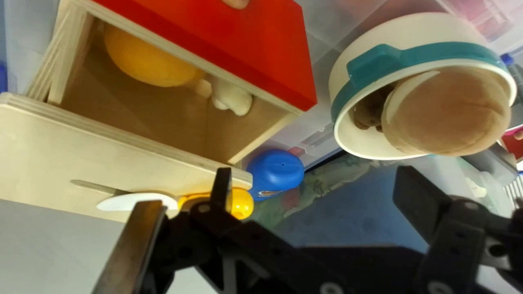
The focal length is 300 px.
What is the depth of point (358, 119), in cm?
28.1
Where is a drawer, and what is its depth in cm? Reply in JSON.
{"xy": [169, 114], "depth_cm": 24.3}
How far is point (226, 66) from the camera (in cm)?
13.7
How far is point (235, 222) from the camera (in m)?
0.100
